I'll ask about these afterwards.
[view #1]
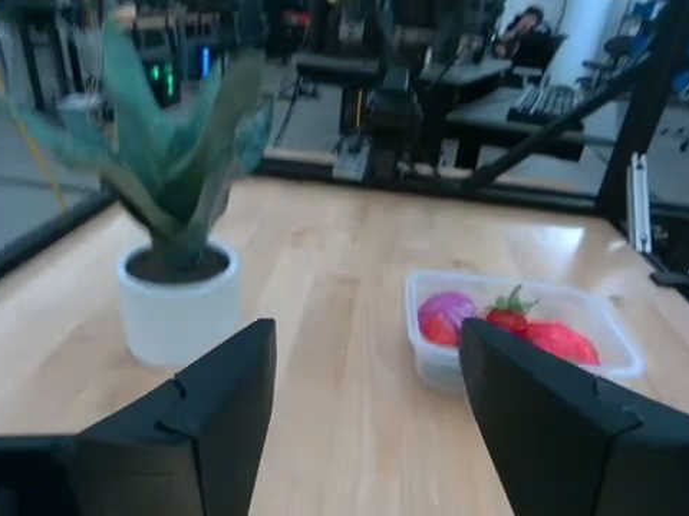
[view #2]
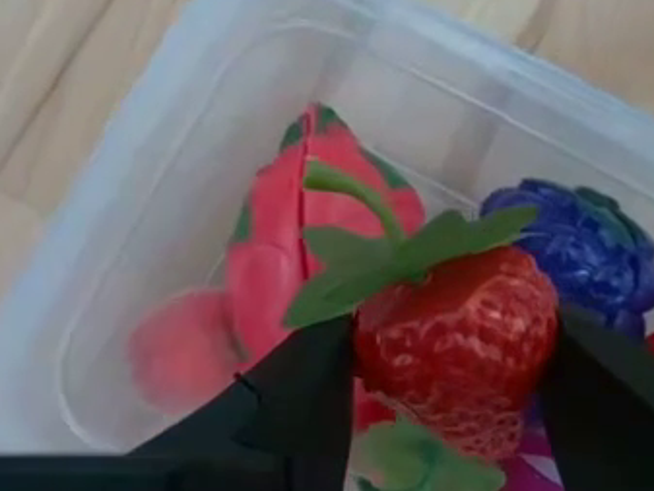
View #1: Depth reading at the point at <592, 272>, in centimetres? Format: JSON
{"estimate_cm": 57.1}
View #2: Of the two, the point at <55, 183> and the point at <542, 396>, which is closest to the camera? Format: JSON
{"estimate": "point at <542, 396>"}
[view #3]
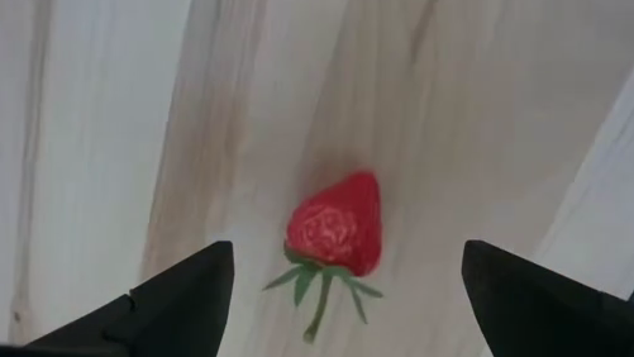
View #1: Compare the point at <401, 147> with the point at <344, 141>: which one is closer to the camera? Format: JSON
{"estimate": "point at <401, 147>"}
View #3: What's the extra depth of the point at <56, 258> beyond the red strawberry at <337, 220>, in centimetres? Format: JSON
{"estimate_cm": 3.1}
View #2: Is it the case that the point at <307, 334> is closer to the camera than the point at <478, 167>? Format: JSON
{"estimate": true}
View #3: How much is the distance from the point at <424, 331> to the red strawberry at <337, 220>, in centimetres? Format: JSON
{"estimate_cm": 7.3}
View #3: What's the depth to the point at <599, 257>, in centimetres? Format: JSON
{"estimate_cm": 15.2}
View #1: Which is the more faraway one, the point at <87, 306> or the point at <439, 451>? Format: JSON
{"estimate": "point at <87, 306>"}
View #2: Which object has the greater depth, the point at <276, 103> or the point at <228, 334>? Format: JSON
{"estimate": "point at <276, 103>"}
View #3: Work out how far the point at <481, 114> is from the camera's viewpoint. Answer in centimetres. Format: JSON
{"estimate_cm": 13.7}
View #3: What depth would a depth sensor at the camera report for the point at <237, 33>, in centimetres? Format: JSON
{"estimate_cm": 12.9}
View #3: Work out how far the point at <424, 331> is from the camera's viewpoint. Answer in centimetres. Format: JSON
{"estimate_cm": 16.2}
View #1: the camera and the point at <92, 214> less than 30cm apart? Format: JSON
{"estimate": false}
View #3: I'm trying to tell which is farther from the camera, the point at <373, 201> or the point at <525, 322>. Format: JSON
{"estimate": "point at <373, 201>"}
